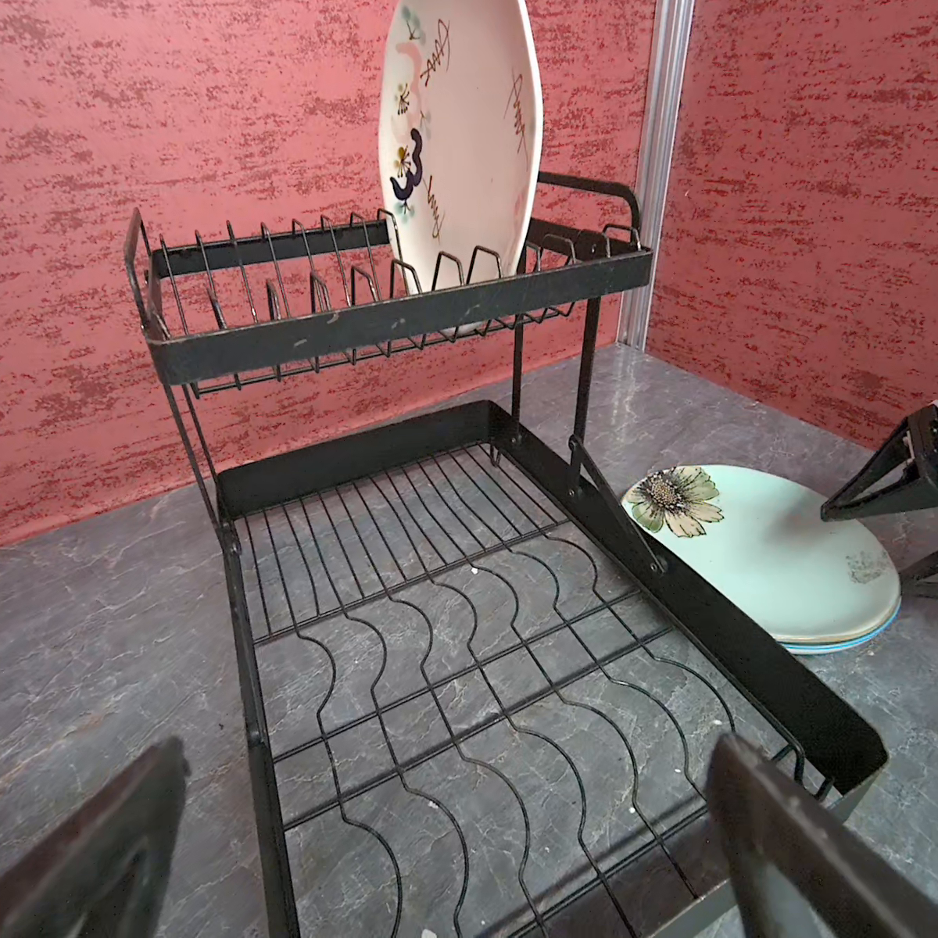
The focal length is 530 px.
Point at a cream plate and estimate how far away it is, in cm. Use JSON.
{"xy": [807, 574], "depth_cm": 41.6}
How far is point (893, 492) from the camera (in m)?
0.324
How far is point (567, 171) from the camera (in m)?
0.700
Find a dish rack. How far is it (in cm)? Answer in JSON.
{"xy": [500, 675], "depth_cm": 34.7}
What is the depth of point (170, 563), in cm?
48.3
